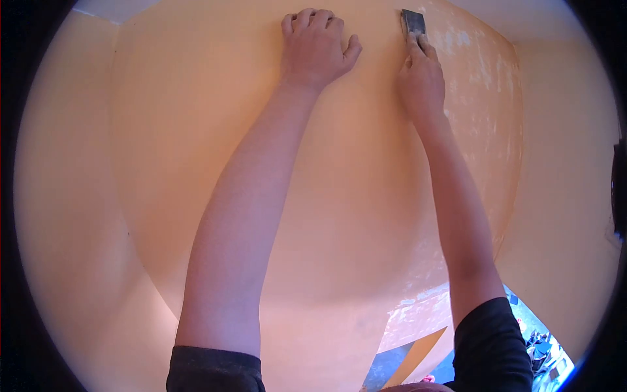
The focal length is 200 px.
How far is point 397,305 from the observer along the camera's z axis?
43.5 centimetres

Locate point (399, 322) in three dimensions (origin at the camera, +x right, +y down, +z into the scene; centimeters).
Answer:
(27.8, 46.5, 56.0)

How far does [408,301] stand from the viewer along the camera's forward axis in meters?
0.439

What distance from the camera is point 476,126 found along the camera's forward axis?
0.316 meters

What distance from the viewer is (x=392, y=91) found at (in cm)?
27.3

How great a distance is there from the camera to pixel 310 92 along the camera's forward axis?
216mm

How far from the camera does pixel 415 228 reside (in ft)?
1.220

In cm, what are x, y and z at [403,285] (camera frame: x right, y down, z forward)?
(19.7, 22.6, 41.4)

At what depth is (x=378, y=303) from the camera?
0.425m

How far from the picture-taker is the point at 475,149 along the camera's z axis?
33.0 centimetres

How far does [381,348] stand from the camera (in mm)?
616
